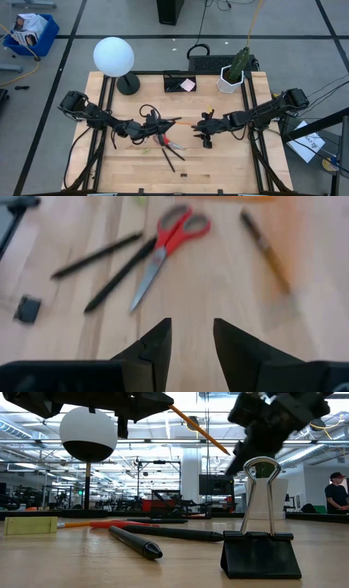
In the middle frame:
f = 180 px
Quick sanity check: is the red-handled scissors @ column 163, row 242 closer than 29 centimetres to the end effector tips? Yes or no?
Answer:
Yes
